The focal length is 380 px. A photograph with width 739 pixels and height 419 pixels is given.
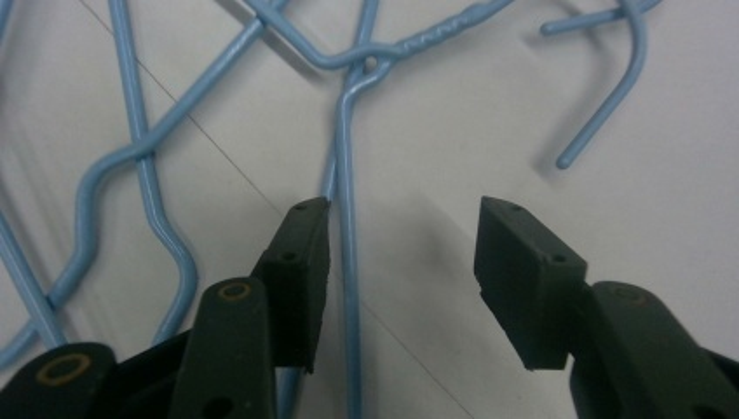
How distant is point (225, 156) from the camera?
11.8 cm

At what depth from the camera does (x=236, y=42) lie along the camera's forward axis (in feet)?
0.392

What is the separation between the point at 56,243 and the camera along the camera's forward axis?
4.42 inches

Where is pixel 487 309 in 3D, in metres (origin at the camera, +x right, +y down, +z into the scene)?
(0.039, 0.033, 0.124)

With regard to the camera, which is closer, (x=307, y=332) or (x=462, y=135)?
(x=307, y=332)

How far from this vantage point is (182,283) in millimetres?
114

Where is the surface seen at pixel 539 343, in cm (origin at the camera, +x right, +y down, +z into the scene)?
(3.3, 2.6, 7.2)

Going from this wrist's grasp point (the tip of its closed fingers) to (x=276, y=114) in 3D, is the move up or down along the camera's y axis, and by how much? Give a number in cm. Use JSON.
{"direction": "up", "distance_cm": 3.7}

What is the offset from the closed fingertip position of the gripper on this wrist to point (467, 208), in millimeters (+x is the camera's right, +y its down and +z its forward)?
(24, -7, 13)

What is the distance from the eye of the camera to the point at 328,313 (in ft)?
0.391

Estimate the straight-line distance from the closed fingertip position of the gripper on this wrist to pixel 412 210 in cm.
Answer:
1.4

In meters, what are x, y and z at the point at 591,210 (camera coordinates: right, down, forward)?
(0.076, 0.001, 0.129)

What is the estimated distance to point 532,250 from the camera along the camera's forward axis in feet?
0.236

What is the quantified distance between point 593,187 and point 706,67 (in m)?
0.063

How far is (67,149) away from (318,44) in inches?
3.29

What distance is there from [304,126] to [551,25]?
3.49 inches

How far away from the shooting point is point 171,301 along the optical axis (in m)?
0.115

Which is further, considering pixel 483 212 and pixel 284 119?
pixel 284 119

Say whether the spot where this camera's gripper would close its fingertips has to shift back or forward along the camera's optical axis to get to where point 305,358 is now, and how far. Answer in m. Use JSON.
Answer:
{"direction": "back", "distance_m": 0.039}

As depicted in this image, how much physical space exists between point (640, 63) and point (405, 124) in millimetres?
85

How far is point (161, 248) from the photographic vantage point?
115mm

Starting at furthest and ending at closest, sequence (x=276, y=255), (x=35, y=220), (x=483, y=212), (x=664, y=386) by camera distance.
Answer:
(x=35, y=220)
(x=483, y=212)
(x=276, y=255)
(x=664, y=386)

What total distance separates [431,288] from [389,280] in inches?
0.55

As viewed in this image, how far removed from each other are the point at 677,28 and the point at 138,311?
0.675ft

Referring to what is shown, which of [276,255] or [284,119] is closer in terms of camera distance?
[276,255]

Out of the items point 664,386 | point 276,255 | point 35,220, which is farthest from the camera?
point 35,220

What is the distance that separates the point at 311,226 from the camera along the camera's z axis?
0.264 feet
